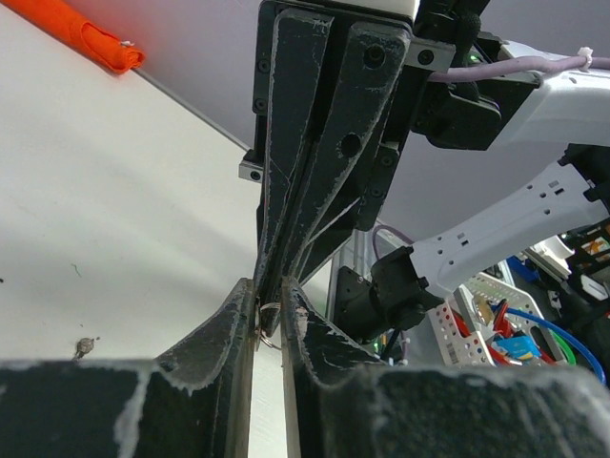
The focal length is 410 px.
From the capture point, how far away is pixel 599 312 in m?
3.036

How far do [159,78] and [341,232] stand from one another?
0.672 meters

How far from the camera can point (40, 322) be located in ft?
1.132

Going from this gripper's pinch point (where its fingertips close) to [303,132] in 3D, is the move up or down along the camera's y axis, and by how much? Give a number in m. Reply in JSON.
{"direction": "up", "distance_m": 0.057}

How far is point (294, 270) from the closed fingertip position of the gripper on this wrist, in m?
0.017

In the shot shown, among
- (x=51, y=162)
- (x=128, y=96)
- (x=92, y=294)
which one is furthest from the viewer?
(x=128, y=96)

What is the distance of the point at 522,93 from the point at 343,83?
18.0cm

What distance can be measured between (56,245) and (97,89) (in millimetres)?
282

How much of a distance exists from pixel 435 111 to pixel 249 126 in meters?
0.570

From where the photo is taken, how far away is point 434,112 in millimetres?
261

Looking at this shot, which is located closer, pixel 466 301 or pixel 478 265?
pixel 478 265

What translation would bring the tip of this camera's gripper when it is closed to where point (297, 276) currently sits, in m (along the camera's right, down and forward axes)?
(0.010, 0.002, 0.034)

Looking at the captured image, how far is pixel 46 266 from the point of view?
1.236 ft

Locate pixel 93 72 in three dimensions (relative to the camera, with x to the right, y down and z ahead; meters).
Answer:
(-0.313, -0.233, 0.584)

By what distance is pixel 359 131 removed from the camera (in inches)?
6.34

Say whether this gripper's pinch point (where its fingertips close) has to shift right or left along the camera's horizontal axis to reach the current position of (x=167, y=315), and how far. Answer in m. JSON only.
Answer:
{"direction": "left", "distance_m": 0.135}

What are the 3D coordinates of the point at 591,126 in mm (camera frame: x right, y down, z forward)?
(222, -80, 336)

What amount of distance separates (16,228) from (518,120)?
446 mm

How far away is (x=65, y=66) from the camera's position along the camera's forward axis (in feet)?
1.813

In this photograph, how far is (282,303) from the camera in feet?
0.396

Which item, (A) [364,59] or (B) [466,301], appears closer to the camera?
(A) [364,59]

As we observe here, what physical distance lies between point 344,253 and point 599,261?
11.466 feet

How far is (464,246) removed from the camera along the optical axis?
489mm

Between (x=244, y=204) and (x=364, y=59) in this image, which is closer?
(x=364, y=59)

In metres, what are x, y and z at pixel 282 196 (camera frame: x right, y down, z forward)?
(-0.009, -0.013, 0.164)

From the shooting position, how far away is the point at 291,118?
16.3cm

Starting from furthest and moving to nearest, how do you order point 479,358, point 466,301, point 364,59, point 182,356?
point 466,301, point 479,358, point 364,59, point 182,356
